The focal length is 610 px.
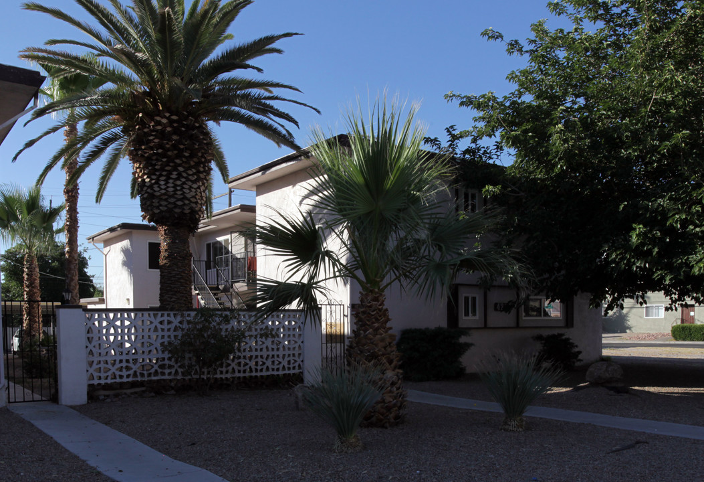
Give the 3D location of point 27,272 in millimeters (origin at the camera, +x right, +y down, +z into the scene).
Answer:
(-12116, 1187, 22953)

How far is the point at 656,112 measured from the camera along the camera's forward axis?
1169cm

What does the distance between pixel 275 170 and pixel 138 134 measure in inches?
216

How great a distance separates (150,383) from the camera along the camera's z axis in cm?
1178

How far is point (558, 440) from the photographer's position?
25.2 ft

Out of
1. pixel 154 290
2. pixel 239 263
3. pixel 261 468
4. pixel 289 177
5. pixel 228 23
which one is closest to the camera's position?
pixel 261 468

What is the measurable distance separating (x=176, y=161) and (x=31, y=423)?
568 cm

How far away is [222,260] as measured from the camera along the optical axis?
2336 cm

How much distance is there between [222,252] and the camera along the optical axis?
956 inches

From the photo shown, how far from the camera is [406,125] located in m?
8.38

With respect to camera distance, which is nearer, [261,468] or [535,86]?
[261,468]

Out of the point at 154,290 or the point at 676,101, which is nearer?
the point at 676,101

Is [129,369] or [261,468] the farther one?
[129,369]

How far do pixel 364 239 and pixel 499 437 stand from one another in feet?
10.2

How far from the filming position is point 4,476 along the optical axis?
608 cm

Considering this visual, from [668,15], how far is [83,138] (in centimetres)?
1204

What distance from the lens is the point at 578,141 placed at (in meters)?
11.5

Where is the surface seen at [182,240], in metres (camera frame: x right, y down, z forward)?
(-3.55, -0.01, 12.88)

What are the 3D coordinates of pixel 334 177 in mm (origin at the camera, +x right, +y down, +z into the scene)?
(-237, -869, 8359)

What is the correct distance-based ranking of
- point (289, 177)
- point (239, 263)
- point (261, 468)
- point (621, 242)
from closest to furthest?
1. point (261, 468)
2. point (621, 242)
3. point (289, 177)
4. point (239, 263)

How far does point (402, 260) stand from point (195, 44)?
6.50 metres

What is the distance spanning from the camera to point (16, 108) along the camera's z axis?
9.45m

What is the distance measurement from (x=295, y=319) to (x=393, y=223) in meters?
5.88
